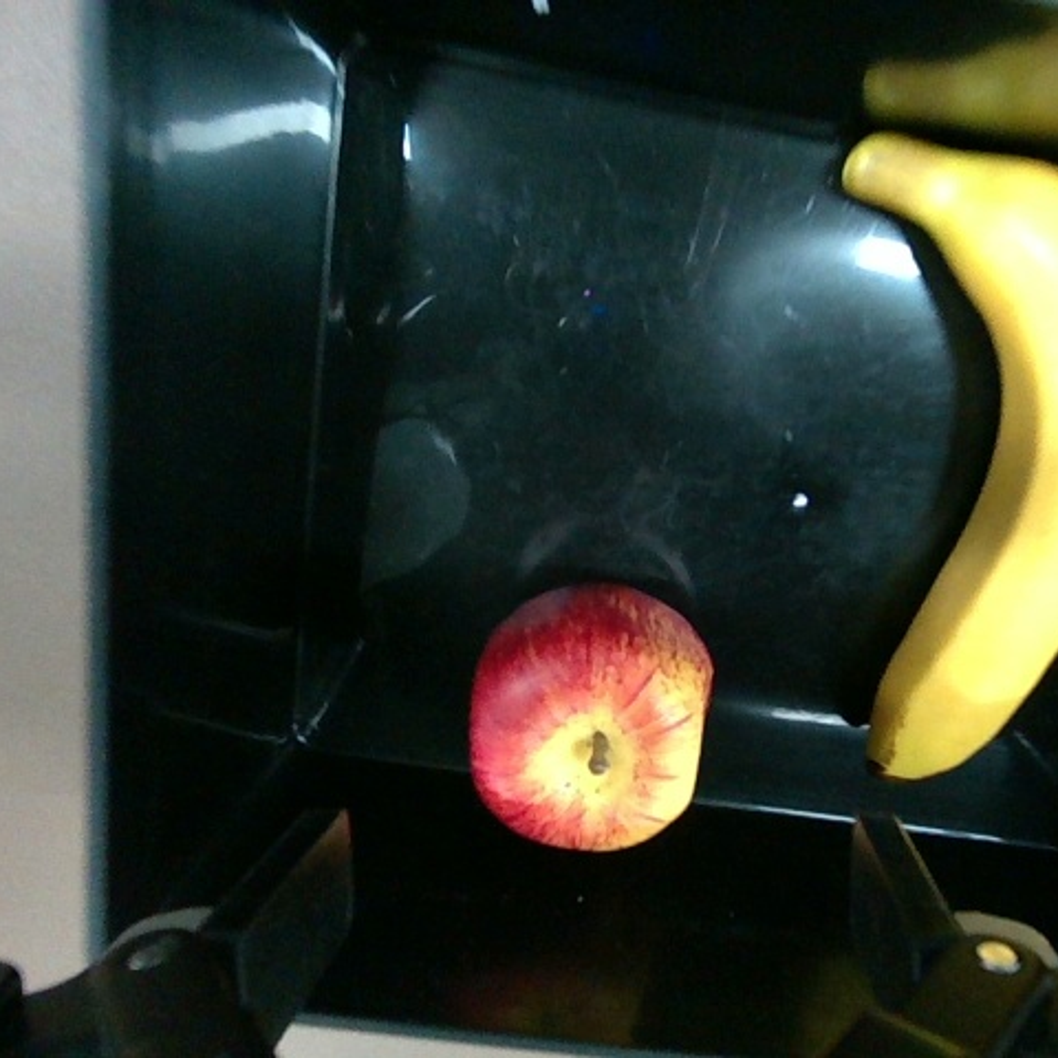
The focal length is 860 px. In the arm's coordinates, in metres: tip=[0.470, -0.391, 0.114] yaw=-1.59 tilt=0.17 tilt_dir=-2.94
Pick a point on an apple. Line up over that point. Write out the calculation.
Apple: at (591, 715)
Spot straight below the gripper: (606, 728)
Offset right in the image ≈ -0.003 m
Offset up in the image ≈ 0.004 m
Image right, in the arm's axes = (cos(yaw), sin(yaw)) = (cos(-1.59), sin(-1.59)) = (-0.019, -1.000)
Image up, in the arm's axes = (-sin(yaw), cos(yaw)) = (1.000, -0.019)
Move = offset right · image right + offset up · image up = -0.003 · (-0.019, -1.000) + 0.004 · (1.000, -0.019) = (0.004, 0.003) m
Goal = tip + move = (0.470, -0.391) + (0.004, 0.003) = (0.474, -0.388) m
Distance to move = √(0.004² + 0.003²) = 0.005 m
Lined up to begin with (within 0.02 m)? 0.005 < 0.02, so yes
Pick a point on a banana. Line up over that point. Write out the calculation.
Banana: at (1034, 439)
Spot straight below the gripper: (606, 728)
Offset right in the image ≈ 0.120 m
Offset up in the image ≈ 0.066 m
Image right, in the arm's axes = (cos(yaw), sin(yaw)) = (cos(-1.59), sin(-1.59)) = (-0.019, -1.000)
Image up, in the arm's axes = (-sin(yaw), cos(yaw)) = (1.000, -0.019)
Move = offset right · image right + offset up · image up = 0.120 · (-0.019, -1.000) + 0.066 · (1.000, -0.019) = (0.064, -0.121) m
Goal = tip + move = (0.470, -0.391) + (0.064, -0.121) = (0.534, -0.512) m
Distance to move = √(0.064² + (-0.121)²) = 0.137 m
Lined up to begin with (within 0.02 m)? 0.137 ≥ 0.02, so no
